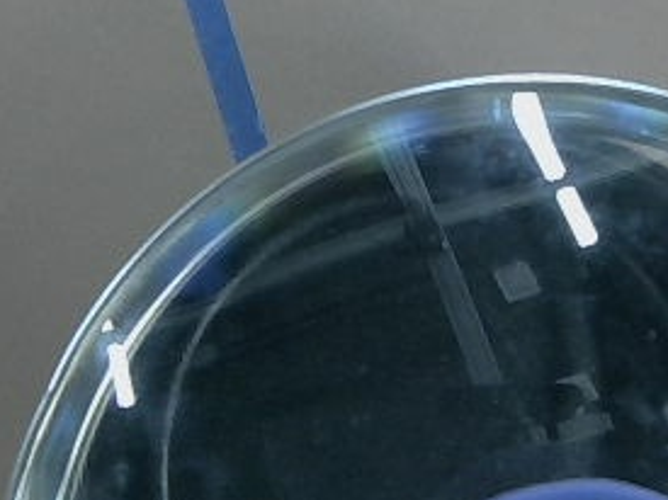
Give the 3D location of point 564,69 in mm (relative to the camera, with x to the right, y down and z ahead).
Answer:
(65, -51, 314)

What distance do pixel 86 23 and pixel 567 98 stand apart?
0.491 ft

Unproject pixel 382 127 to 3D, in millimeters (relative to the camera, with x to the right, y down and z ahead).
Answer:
(10, -25, 233)

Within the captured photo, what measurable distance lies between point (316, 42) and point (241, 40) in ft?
0.069

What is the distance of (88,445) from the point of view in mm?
245

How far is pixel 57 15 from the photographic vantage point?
1.045 feet

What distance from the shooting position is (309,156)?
9.25 inches

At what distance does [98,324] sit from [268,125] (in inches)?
3.80

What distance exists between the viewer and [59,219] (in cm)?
32.0

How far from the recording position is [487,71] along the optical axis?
12.39 inches

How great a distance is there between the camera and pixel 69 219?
32.0cm

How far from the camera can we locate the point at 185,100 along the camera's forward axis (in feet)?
1.043

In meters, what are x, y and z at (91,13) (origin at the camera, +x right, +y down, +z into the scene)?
(-0.067, -0.066, 0.318)

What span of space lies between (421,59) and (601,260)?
9.8 centimetres

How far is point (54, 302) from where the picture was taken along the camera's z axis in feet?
1.053

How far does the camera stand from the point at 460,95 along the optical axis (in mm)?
231

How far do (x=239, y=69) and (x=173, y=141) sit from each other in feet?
0.089
